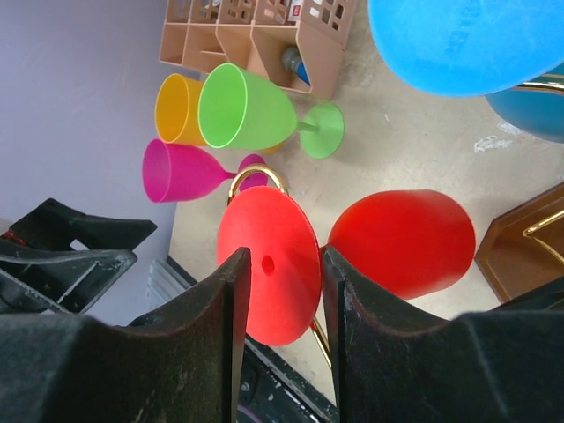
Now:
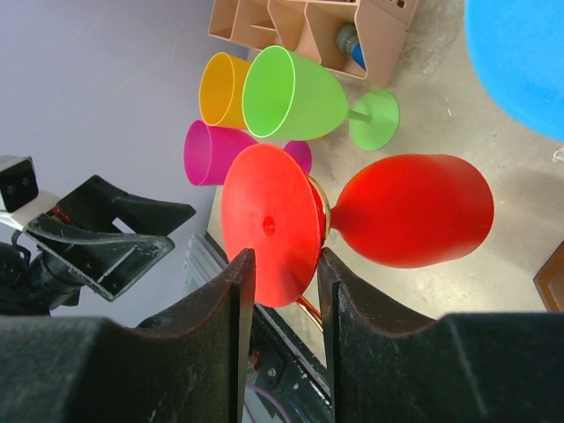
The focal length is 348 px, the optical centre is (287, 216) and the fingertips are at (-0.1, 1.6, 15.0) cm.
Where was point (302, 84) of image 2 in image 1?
[254, 96]
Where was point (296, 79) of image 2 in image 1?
[248, 93]
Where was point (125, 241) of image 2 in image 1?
[85, 257]
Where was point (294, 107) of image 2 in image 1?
[248, 118]
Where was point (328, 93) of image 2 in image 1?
[278, 106]
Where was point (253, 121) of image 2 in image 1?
[209, 133]
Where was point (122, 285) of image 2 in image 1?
[83, 304]
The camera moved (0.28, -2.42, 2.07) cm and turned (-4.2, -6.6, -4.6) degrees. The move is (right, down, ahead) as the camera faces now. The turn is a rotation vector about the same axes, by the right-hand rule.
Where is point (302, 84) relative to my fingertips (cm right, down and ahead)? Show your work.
Same point in image 1: (254, 96)
Lens distortion: small
Corrected for the turn = (254, 96) rotated by (4.2, 6.6, 4.6) degrees = (305, 66)
Shift in y = 66 − 84 = -18 px
Pixels from centre = 66 − 216 = -150 px
Depth = (focal length × move down − pixels from centre × move ahead) / shift = (348 × (-2.42) − (-150) × 2.07) / (-18) = (-842.16 − (-310.5)) / (-18) = -531.66 / (-18) = 29.5 cm
Right of the camera = (x − centre x) × depth / focal length = (302 − 287) × 29.5 / 348 = 1.3 cm
Down from the camera = (y − centre y) × depth / focal length = (84 − 216) × 29.5 / 348 = -11.2 cm
From the fingertips = (right, down, depth) − fingertips = (1.3, -11.2, 29.5) − (-0.1, 1.6, 15.0) = (1.4, -12.8, 14.5) cm
Would closing now pinch that exact spot? no
